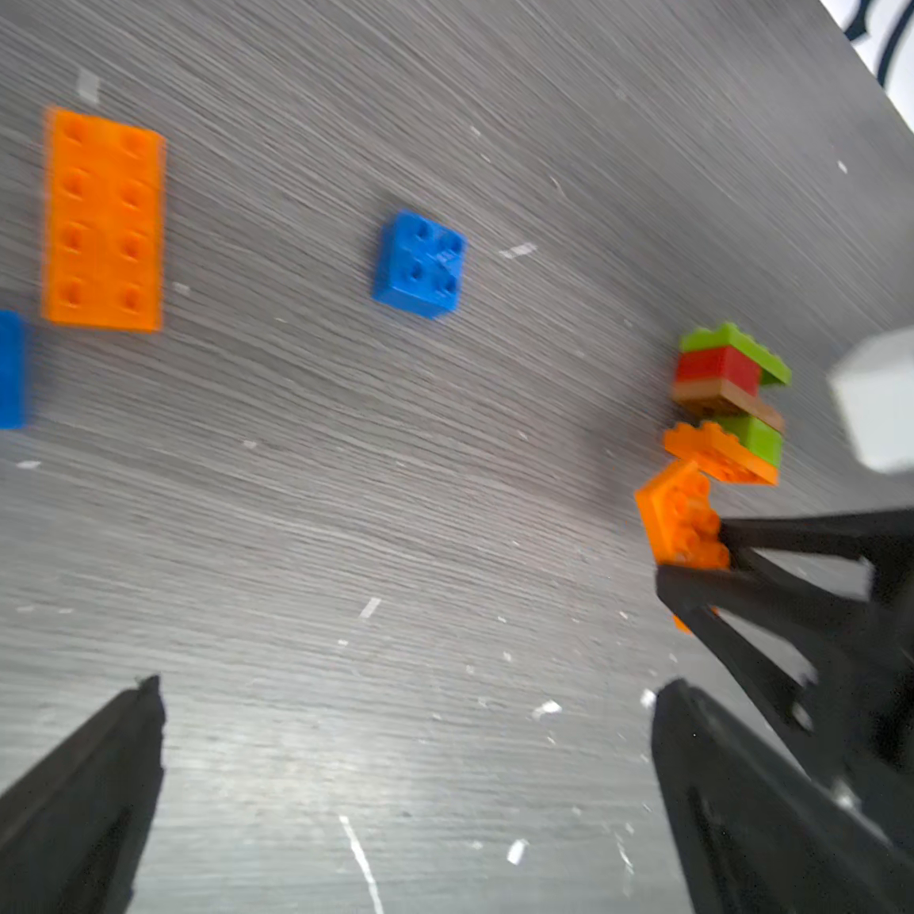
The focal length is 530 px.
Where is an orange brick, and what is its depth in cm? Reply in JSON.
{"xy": [103, 245], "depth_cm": 17.0}
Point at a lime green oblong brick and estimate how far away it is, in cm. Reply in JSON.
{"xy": [705, 337], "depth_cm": 30.6}
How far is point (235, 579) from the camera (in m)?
0.195
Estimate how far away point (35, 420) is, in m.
0.169
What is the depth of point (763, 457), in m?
0.298
